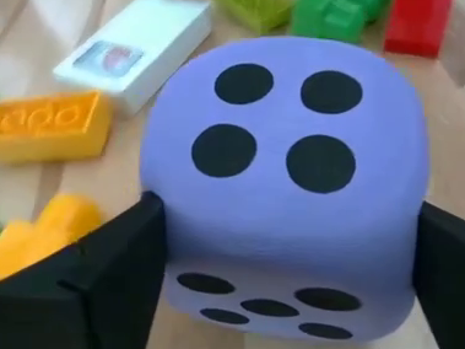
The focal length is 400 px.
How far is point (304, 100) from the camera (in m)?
0.102
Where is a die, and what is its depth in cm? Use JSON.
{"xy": [285, 167], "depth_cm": 9.3}
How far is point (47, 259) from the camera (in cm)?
6.8
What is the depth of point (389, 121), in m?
0.097
